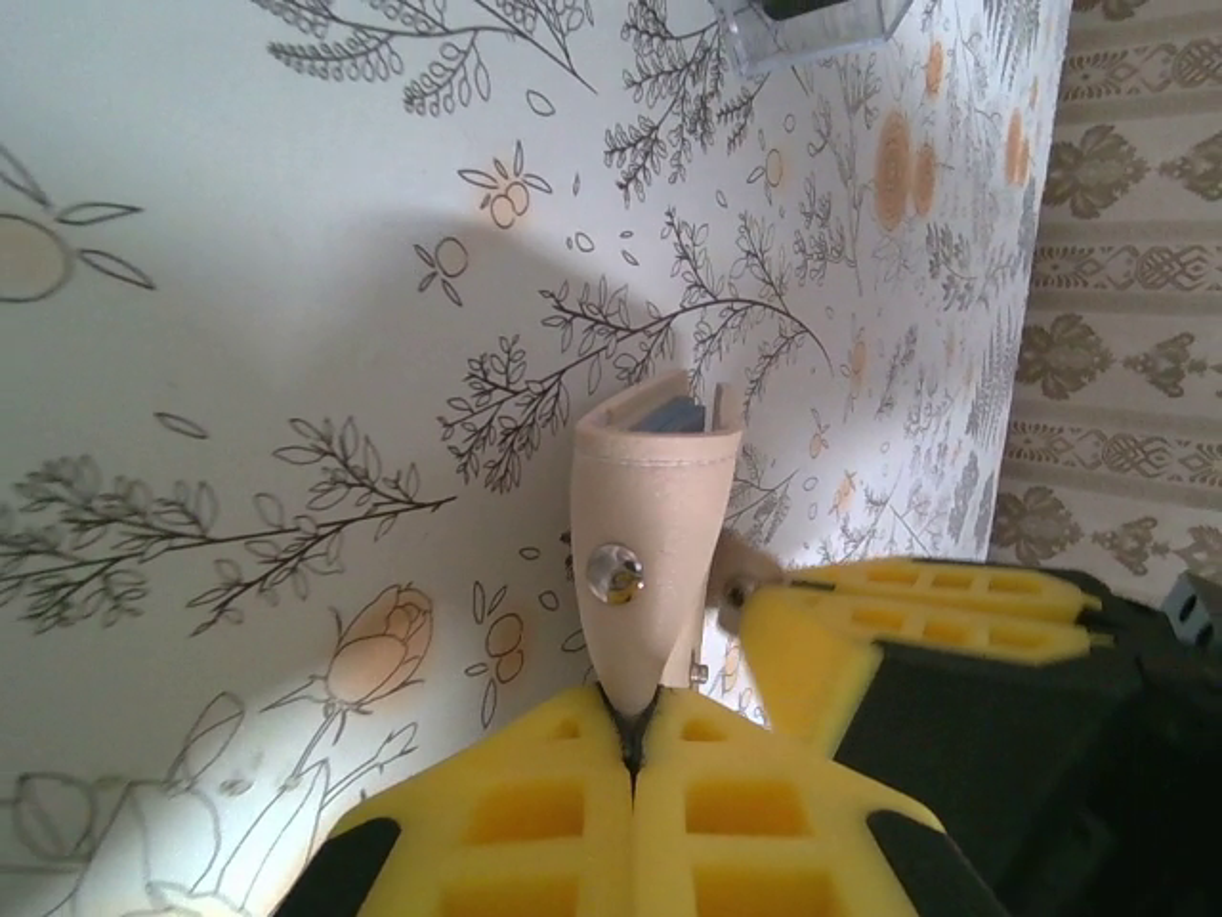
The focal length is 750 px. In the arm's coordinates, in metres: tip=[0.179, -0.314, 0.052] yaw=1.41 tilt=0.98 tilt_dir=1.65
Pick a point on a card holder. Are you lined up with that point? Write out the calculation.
Card holder: pixel (646, 499)
Spot straight below the gripper: (424, 649)
Gap right in the image ~ -0.001 m
Gap up in the image ~ 0.032 m
Image right, in the arm's axes = (cos(yaw), sin(yaw)) = (cos(1.41), sin(1.41)) = (0.160, 0.987)
Image up, in the arm's axes = (-sin(yaw), cos(yaw)) = (-0.987, 0.160)
Move = gap right * image right + gap up * image up = -0.001 * (0.160, 0.987) + 0.032 * (-0.987, 0.160) = (-0.032, 0.004) m
New position = tip + move = (0.179, -0.314) + (-0.032, 0.004) = (0.147, -0.310) m
Length of the move = sqrt((-0.032)**2 + 0.004**2) = 0.032 m
Lined up (within 0.02 m)? 0.032 >= 0.02, so no
